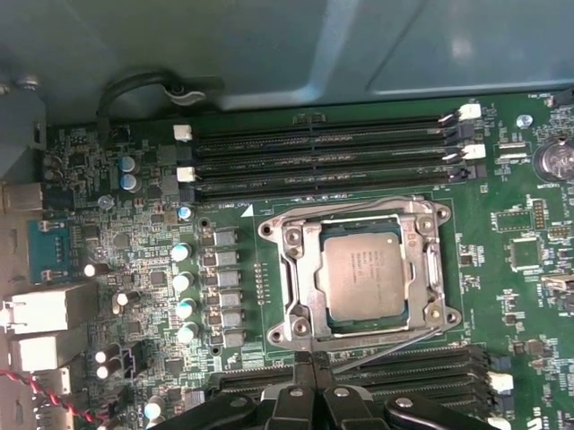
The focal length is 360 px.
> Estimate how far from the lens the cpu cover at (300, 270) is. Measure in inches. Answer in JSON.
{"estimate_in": 7.1}
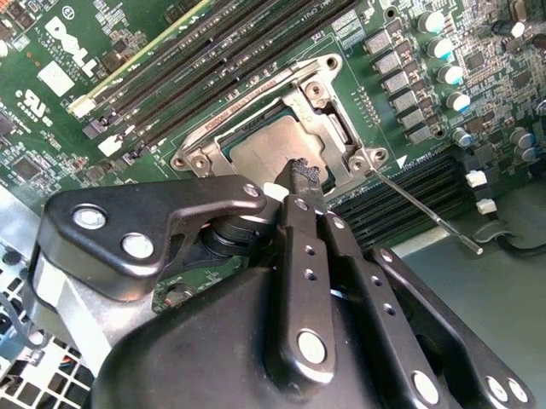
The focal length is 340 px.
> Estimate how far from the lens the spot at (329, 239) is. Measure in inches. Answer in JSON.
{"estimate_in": 4.4}
